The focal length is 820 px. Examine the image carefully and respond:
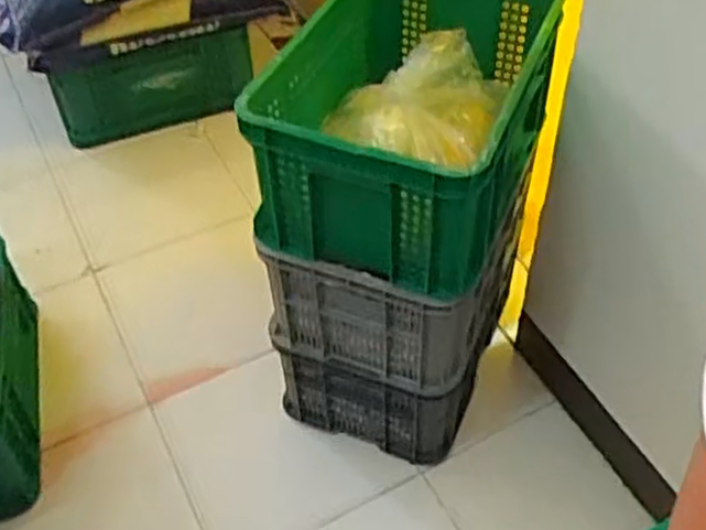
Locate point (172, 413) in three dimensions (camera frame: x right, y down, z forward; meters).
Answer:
(-0.334, 0.275, 1.571)

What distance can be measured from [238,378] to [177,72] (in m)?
0.768

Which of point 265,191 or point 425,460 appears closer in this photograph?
point 265,191

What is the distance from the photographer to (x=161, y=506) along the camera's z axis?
4.973ft

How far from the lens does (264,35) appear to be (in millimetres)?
2258

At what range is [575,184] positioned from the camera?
1.512 metres

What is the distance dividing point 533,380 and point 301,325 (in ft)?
1.867

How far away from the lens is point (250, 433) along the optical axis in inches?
61.87

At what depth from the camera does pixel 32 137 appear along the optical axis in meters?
1.995

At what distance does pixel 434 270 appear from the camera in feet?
3.836

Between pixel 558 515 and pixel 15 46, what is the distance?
142.5 centimetres

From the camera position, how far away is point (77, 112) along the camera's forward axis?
190.2cm

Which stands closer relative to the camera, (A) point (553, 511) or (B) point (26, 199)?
(A) point (553, 511)

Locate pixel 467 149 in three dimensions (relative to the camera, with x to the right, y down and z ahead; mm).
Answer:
(172, -173, 1211)

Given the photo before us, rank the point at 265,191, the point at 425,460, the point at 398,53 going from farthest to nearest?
1. the point at 425,460
2. the point at 398,53
3. the point at 265,191

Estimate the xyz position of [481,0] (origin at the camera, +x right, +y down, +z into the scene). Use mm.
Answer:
(212, -435, 1317)

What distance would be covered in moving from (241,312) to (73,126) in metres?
0.599

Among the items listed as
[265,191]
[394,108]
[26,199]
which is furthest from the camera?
[26,199]

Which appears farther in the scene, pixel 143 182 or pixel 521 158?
pixel 143 182

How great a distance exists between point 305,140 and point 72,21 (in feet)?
3.058

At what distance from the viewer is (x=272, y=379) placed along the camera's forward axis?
1.575 meters

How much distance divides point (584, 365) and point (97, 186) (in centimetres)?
118.5

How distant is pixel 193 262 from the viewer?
177.7cm
